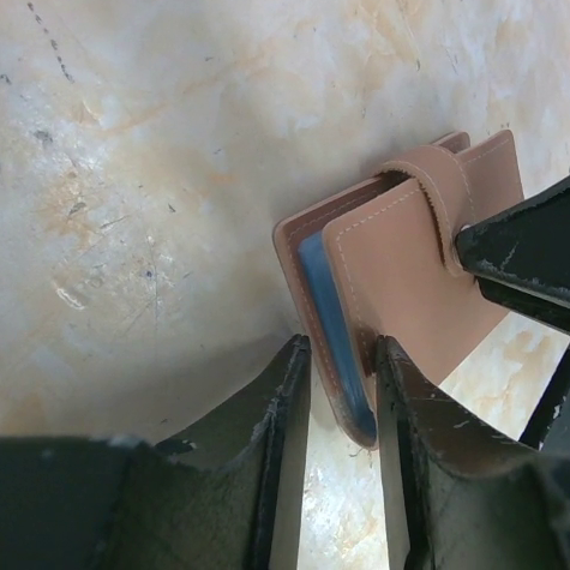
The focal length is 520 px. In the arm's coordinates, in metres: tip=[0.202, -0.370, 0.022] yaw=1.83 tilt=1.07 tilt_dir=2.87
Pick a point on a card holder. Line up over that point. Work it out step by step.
Card holder: at (377, 276)
Spot straight below the gripper: (342, 349)
Gap right in the image ≈ 0.007 m
Gap up in the image ≈ 0.021 m
Image right, in the arm's axes = (cos(yaw), sin(yaw)) = (cos(1.83), sin(1.83)) = (-0.256, 0.967)
Image up, in the arm's axes = (-sin(yaw), cos(yaw)) = (-0.967, -0.256)
Move = gap right · image right + gap up · image up = 0.007 · (-0.256, 0.967) + 0.021 · (-0.967, -0.256) = (-0.022, 0.001) m
New position = tip + move = (0.202, -0.370) + (-0.022, 0.001) = (0.180, -0.369) m
Distance to move = √((-0.022)² + 0.001²) = 0.022 m
Already lined up (within 0.02 m)? 0.022 ≥ 0.02, so no
